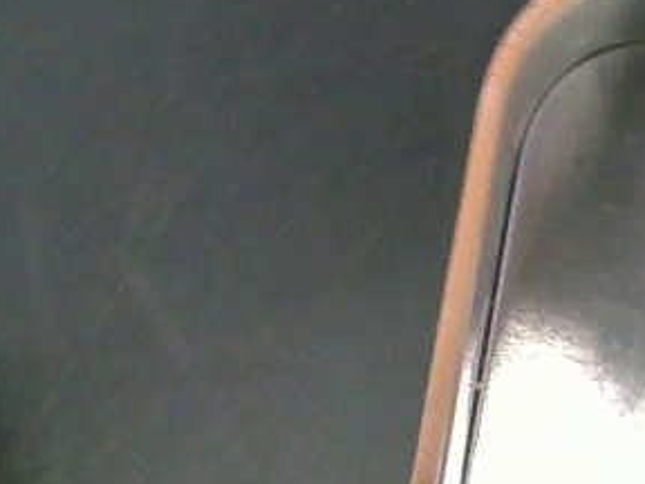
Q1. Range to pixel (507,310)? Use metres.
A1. Approx. 0.139 m

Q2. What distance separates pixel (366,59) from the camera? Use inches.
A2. Approx. 5.8 in

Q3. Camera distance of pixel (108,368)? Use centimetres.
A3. Approx. 16.2 cm

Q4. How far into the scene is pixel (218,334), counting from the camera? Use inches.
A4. Approx. 6.1 in

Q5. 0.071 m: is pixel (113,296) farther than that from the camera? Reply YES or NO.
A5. YES

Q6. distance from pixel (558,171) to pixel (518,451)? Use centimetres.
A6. Approx. 4.5 cm

